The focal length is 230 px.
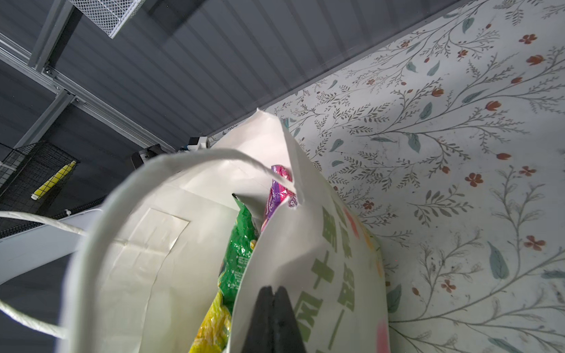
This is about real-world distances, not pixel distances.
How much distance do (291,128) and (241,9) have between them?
0.268 m

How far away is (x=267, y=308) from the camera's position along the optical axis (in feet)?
0.261

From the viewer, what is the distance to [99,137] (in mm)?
759

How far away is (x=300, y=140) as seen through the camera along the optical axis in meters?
0.510

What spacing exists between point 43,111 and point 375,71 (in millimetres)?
929

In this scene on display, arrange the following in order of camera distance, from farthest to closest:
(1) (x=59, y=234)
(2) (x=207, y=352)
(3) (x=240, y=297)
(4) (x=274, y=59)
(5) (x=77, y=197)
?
(5) (x=77, y=197) > (4) (x=274, y=59) > (1) (x=59, y=234) > (2) (x=207, y=352) > (3) (x=240, y=297)

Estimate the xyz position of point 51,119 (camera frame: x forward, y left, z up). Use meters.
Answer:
(0.650, 0.695, 0.162)

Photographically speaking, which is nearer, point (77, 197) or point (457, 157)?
point (457, 157)

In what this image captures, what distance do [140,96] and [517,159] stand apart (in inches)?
35.50

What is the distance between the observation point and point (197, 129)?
0.844 m

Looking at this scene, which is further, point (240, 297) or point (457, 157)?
point (457, 157)

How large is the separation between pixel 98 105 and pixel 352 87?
0.830 m

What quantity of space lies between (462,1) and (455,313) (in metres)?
0.498

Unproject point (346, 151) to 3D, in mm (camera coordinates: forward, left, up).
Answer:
(422, -116, 43)

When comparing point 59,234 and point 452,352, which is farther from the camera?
point 59,234

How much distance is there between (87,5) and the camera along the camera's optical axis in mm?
381

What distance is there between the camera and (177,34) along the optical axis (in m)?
0.547

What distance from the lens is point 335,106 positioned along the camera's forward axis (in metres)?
0.492

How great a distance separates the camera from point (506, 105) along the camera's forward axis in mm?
305

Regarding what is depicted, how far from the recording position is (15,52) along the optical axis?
0.602 m

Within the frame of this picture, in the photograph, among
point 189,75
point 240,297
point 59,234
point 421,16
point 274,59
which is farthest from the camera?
point 189,75

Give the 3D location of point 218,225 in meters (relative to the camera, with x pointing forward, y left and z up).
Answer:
(0.257, 0.073, -0.051)

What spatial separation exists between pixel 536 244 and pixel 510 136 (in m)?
0.123
